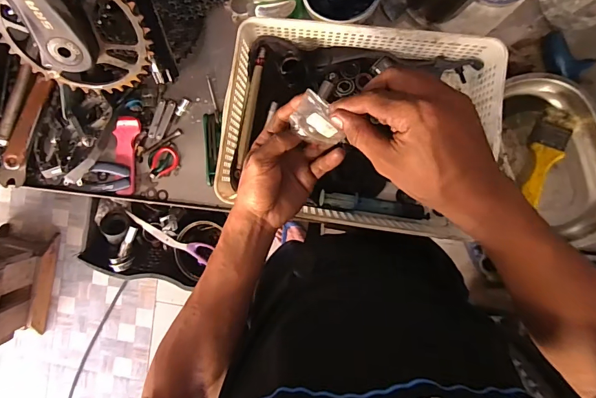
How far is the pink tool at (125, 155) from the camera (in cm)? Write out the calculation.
Edges: (128, 116), (120, 194)
Actual size across the line of sight ≈ 12.2 cm
Apparent size = √((128 − 120)² + (194 − 116)²) = 78 px
Focal length ≈ 380 px
Depth = focal length × actual size ÷ apparent size = 380 × 12.2 ÷ 78 = 59.4 cm
